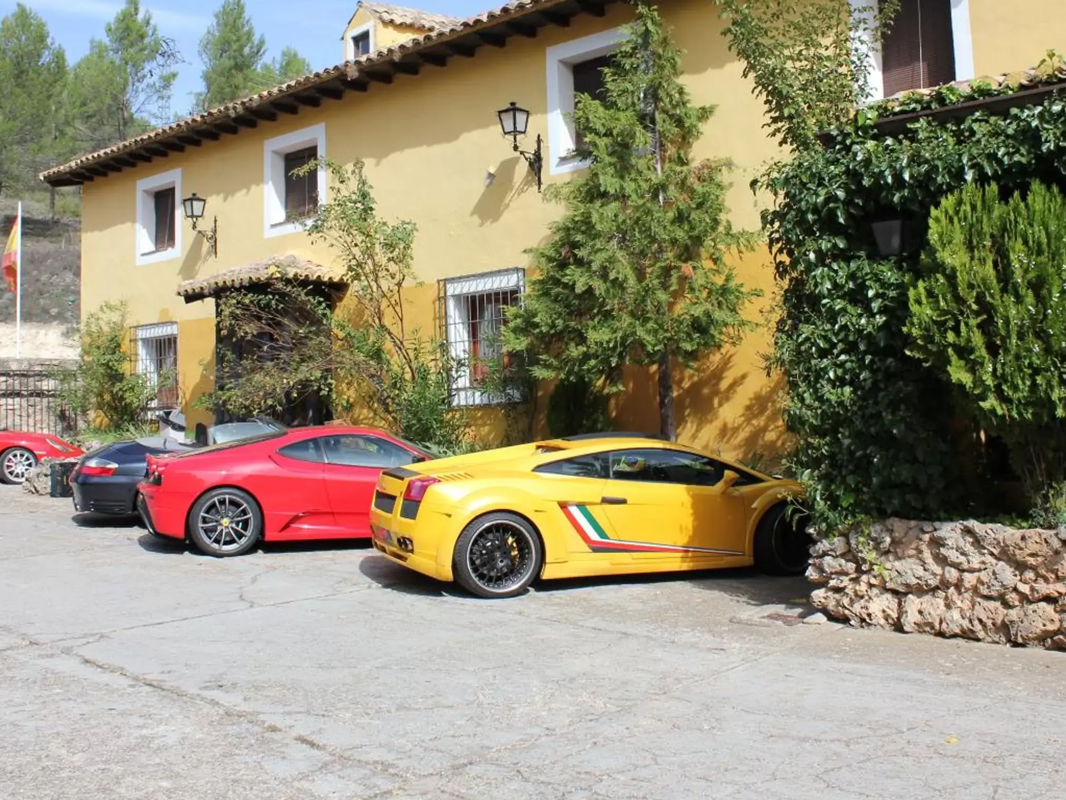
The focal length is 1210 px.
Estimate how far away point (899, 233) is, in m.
8.258
